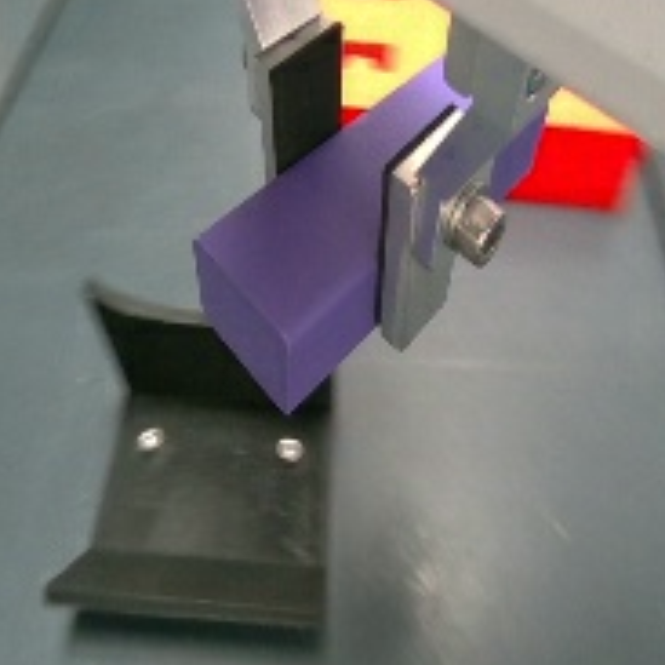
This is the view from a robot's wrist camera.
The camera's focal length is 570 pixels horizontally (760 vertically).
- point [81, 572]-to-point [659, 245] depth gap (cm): 12
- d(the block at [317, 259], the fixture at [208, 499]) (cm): 18
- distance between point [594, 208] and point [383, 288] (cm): 30
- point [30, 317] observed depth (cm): 36
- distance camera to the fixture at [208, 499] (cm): 29
